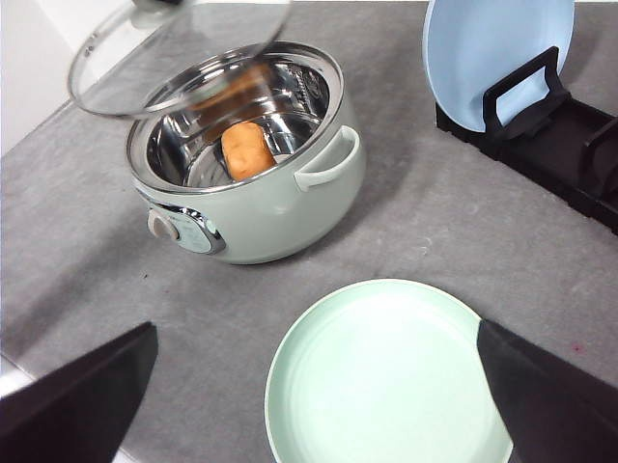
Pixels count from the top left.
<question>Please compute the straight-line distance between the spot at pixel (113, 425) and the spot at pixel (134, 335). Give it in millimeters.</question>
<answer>It's about 19 mm.</answer>
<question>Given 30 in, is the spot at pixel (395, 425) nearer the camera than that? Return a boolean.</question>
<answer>true</answer>
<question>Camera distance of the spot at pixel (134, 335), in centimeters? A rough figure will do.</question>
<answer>The camera is 10 cm from the spot at pixel (134, 335).</answer>
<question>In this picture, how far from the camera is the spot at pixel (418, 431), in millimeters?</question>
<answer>I'd estimate 345 mm.</answer>
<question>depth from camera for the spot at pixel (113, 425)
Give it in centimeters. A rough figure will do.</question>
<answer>Its depth is about 9 cm.</answer>
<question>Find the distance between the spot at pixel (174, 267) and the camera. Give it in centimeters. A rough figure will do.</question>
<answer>Around 52 cm.</answer>
